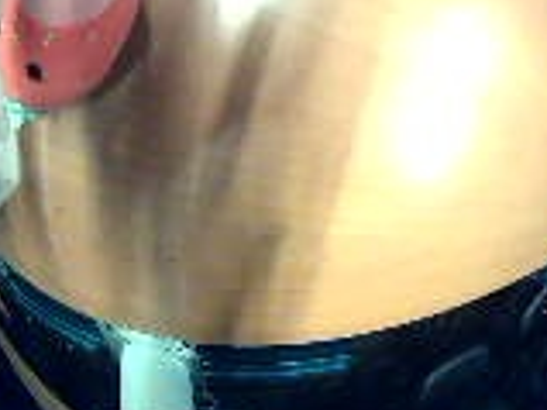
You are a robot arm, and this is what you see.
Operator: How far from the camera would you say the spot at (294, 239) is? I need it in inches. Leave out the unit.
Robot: 10.2
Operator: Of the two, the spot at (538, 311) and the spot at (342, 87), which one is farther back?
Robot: spot at (538, 311)
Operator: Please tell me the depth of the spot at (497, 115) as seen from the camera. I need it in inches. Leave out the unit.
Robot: 8.7
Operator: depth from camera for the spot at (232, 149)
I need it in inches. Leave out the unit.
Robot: 8.4
